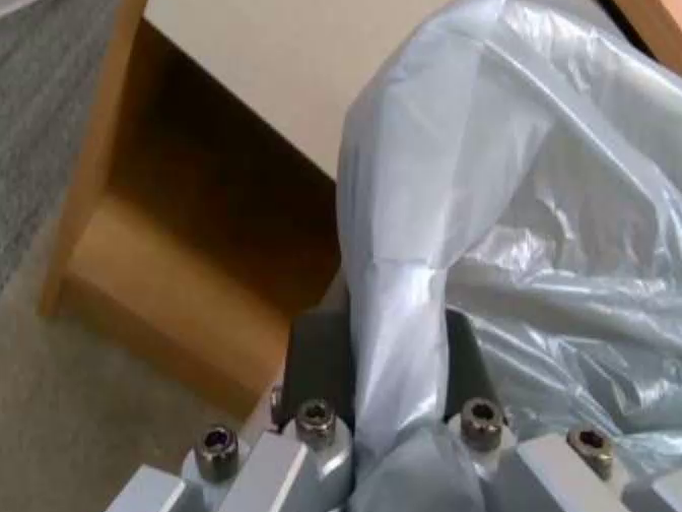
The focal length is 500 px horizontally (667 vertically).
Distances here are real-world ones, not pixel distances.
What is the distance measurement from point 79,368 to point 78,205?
0.440 ft

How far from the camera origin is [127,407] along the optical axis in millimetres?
447

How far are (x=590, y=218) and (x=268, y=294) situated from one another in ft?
1.343

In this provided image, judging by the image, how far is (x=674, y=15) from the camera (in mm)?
228

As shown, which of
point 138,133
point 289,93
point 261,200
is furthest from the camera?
point 261,200

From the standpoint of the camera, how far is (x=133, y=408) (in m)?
0.451

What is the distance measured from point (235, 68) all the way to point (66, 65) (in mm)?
395

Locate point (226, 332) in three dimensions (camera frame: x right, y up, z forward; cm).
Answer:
(-10.8, -5.4, 46.6)

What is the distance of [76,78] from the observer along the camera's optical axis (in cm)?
56.6

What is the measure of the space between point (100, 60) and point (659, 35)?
1.893 feet

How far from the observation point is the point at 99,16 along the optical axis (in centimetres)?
62.5

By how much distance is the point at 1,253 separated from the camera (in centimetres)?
43.9

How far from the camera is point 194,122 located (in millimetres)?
555

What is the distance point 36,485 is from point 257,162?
0.337 meters

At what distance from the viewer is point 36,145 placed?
502mm

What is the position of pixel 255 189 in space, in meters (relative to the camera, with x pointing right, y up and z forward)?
(-0.098, 0.057, 0.568)

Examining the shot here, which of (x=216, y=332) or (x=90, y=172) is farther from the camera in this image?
(x=216, y=332)

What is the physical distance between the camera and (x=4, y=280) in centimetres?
43.1

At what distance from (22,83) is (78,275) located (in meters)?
0.223

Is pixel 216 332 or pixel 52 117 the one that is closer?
pixel 216 332

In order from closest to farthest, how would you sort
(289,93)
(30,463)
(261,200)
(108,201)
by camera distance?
(289,93) < (30,463) < (108,201) < (261,200)

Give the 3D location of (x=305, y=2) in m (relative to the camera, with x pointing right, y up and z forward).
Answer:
(-0.017, 0.094, 0.250)

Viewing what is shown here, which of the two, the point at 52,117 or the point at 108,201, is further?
the point at 52,117
